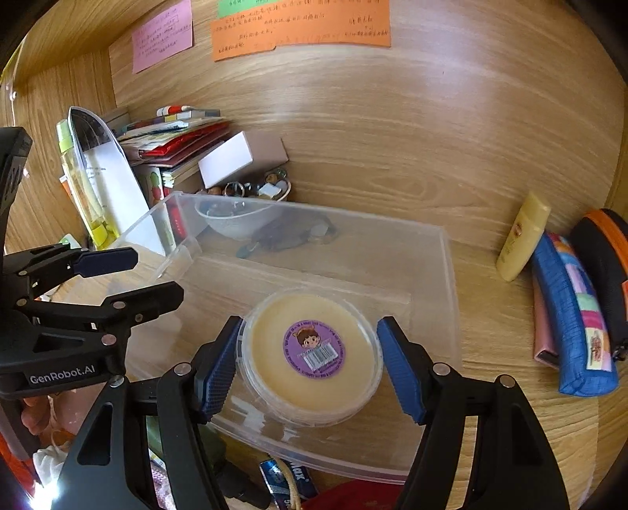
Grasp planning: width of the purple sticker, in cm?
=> Around 3 cm
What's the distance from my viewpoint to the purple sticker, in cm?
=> Around 11 cm
